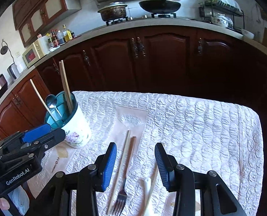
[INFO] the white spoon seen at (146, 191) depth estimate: 18.7 cm
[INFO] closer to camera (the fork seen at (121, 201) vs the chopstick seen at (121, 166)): the fork
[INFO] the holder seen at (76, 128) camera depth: 25.8 cm
